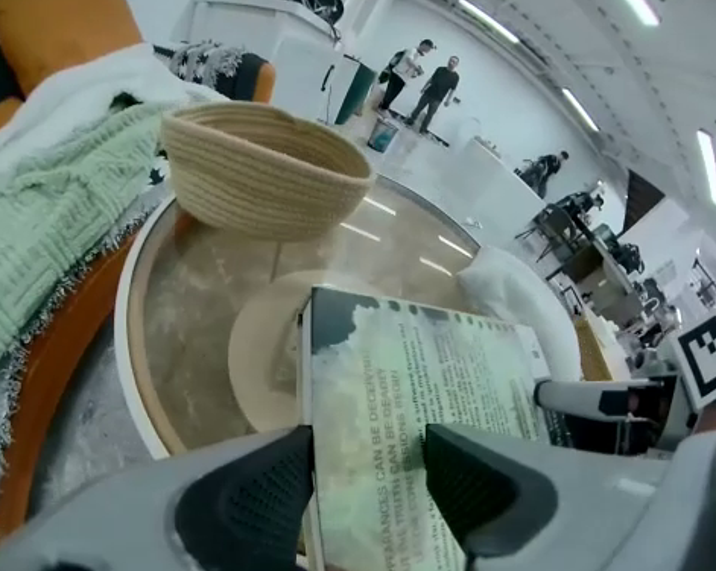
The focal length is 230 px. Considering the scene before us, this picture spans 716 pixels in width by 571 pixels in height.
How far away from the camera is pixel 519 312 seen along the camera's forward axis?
24.7 centimetres

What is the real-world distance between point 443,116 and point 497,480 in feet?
18.662

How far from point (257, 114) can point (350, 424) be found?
0.324 metres

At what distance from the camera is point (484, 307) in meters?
0.254

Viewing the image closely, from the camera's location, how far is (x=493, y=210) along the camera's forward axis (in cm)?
236.9

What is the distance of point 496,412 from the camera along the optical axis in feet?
0.415

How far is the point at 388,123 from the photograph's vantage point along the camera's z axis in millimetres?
1999

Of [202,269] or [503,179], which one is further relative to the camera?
[503,179]

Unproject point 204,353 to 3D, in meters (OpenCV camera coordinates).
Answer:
(-0.112, 0.046, 0.144)

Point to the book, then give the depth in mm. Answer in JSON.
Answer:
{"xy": [406, 418], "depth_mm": 108}

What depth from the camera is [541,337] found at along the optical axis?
0.234m

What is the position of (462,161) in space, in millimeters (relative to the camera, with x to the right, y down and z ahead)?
(1413, -1745, 2825)

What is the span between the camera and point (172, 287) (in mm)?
164

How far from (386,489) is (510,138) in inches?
237.83

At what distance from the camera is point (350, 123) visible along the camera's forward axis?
240.5 centimetres

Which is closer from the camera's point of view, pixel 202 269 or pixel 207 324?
pixel 207 324

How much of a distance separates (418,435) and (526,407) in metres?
0.105

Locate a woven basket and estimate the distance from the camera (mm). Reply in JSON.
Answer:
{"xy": [263, 169], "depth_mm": 166}

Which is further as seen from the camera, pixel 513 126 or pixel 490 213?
pixel 513 126
